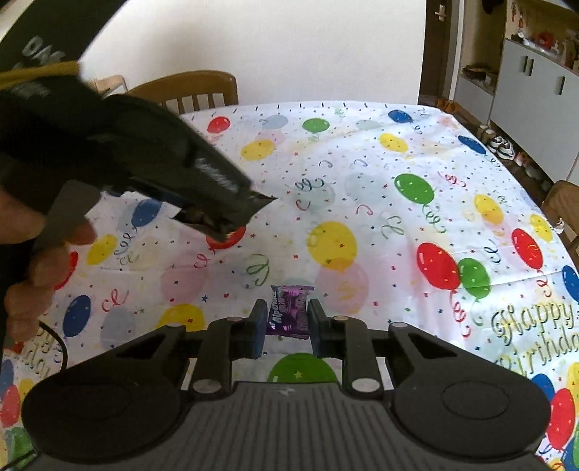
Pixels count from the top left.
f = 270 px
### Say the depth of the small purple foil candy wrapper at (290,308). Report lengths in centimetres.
13.3 centimeters

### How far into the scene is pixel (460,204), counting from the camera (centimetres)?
24.1 centimeters

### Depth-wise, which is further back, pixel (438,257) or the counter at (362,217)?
the counter at (362,217)

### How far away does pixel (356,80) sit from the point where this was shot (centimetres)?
94.0 centimeters

